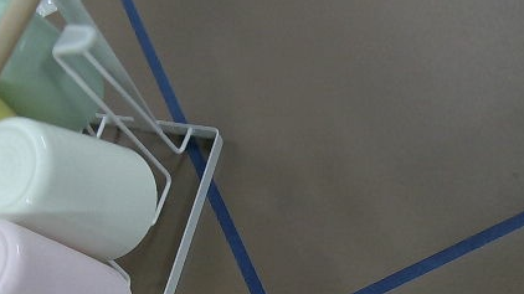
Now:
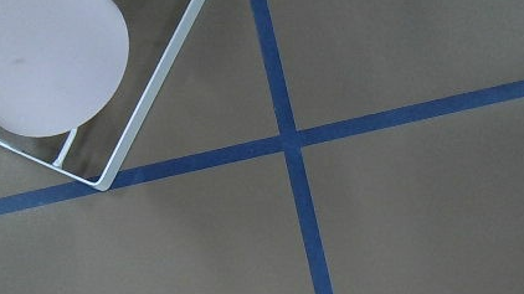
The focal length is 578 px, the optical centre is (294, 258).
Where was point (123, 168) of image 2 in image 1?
out of view
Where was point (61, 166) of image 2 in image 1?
out of view
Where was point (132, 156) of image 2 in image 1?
out of view
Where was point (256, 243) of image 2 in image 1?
out of view
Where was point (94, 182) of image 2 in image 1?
out of view
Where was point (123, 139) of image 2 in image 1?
out of view
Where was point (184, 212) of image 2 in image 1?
out of view
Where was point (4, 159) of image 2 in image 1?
out of view
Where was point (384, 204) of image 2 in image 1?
out of view
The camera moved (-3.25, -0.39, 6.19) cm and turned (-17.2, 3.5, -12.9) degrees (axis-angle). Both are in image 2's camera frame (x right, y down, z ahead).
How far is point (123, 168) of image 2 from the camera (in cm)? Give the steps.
In image 1: out of view, so can't triangulate
Estimated depth ≈ 34.0 cm
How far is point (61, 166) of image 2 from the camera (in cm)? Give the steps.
In image 1: out of view, so can't triangulate
Estimated depth ≈ 34.1 cm
